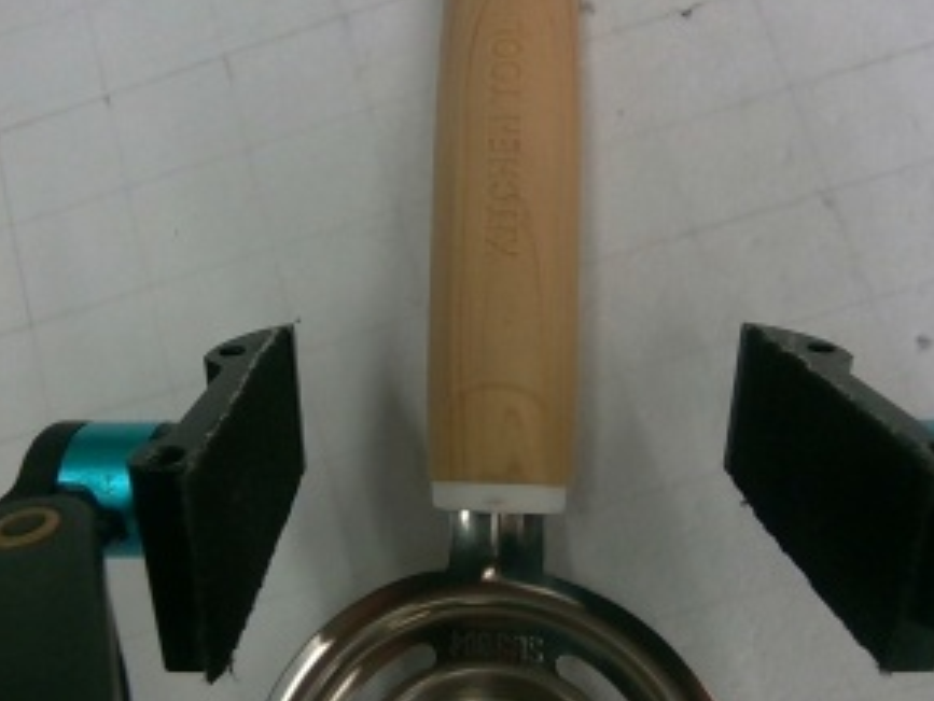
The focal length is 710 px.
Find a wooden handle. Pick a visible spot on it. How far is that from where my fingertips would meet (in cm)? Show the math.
Where the fingertips would meet: at (497, 385), depth ≈ 11.2 cm
Wooden handle: at (505, 156), depth ≈ 10.5 cm
Forward = object depth − fingertip depth = 10.5 − 11.2 = -0.7 cm
Right of the fingertips ≈ 0.1 cm
Down from the fingertips ≈ -3.5 cm
Straight-line distance = √(forward² + right² + down²) = √((-0.7)² + 0.1² + (-3.5)²) = 3.6 cm
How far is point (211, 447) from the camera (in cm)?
6.8
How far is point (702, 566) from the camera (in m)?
0.112
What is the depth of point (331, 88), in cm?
12.9
